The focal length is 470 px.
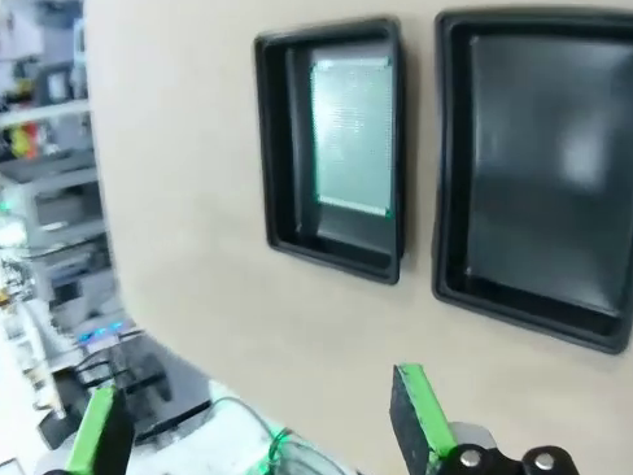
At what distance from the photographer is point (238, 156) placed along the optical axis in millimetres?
469

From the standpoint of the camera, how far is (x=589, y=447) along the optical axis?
0.277 meters

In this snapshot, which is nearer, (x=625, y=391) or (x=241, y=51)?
(x=625, y=391)

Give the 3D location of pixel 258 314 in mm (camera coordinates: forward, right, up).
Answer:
(514, -64, -86)

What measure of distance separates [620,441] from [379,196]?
26.1 cm

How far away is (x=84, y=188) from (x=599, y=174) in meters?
2.776

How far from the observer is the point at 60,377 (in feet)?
8.524

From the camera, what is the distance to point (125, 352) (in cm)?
321.9

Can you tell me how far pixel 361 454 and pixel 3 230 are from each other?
234.3cm

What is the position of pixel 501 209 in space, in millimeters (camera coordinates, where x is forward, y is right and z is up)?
(294, 123, 19)

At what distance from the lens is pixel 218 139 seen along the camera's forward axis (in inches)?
19.03

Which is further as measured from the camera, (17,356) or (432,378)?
(17,356)

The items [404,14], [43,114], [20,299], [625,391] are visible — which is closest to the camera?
[625,391]

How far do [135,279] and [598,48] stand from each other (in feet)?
2.321

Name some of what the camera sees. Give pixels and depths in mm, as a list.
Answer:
- BCB (352, 138): 365 mm
- bare tray (546, 175): 267 mm

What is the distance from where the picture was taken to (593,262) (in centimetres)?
25.6

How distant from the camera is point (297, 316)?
1.535 feet

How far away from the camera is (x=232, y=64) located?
1.437 ft
